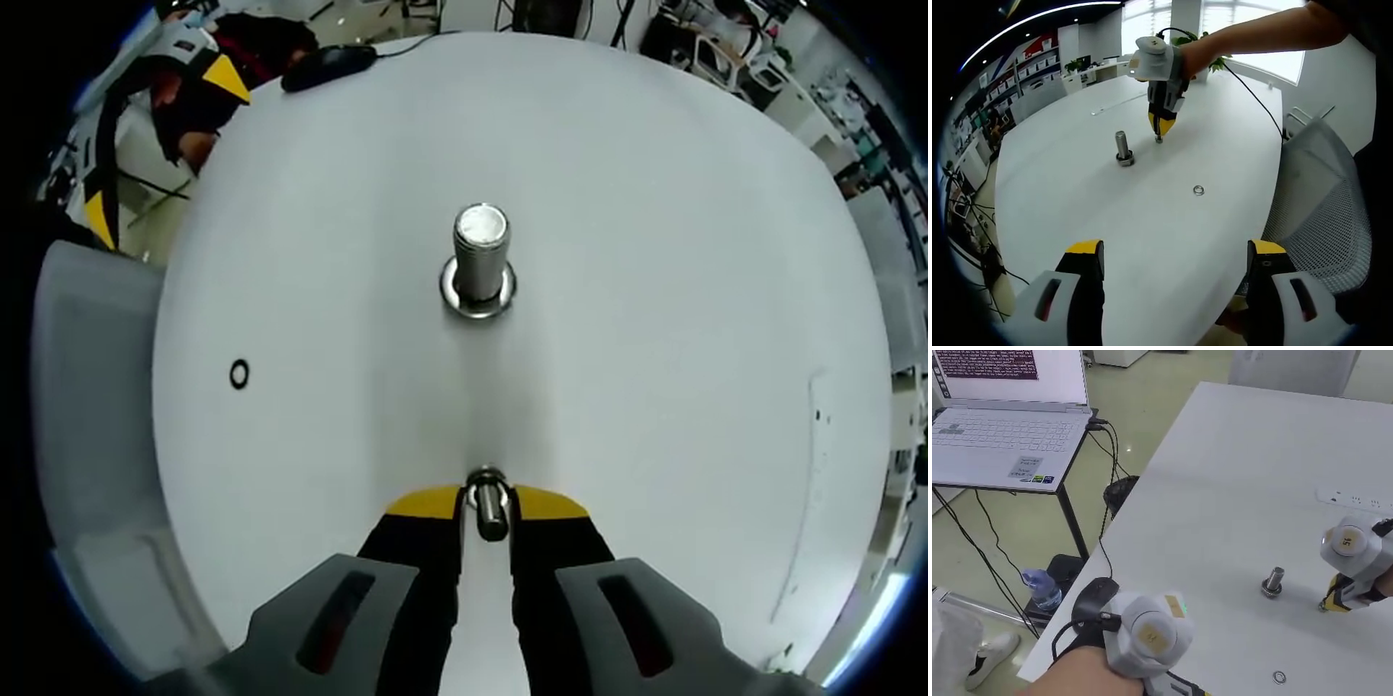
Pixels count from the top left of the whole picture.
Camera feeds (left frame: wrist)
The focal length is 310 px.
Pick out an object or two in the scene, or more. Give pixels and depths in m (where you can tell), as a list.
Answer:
- small bolt [489, 500]
- washer [239, 372]: 0.147 m

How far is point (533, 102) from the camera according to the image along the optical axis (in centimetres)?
18.2

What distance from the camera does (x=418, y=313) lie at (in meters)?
0.153

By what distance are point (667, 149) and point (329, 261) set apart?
0.899ft

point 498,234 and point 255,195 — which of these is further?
point 255,195

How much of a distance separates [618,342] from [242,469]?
0.750 feet

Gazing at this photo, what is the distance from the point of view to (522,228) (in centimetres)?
16.1

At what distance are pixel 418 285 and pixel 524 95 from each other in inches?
7.58

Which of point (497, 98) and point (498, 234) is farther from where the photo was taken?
point (497, 98)

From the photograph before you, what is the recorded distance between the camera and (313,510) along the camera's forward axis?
0.444 ft

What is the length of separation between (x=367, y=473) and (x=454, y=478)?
4.4 centimetres

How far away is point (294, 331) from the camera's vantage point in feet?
0.495

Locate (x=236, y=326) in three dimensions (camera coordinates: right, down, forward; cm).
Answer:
(-15.1, -1.8, 15.2)

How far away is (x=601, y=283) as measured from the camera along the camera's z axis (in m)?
0.156

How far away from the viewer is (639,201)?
167 millimetres

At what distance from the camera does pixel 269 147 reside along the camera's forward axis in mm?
178

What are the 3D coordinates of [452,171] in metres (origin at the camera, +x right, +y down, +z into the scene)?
(-0.013, -0.114, 0.168)

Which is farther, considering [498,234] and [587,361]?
[587,361]
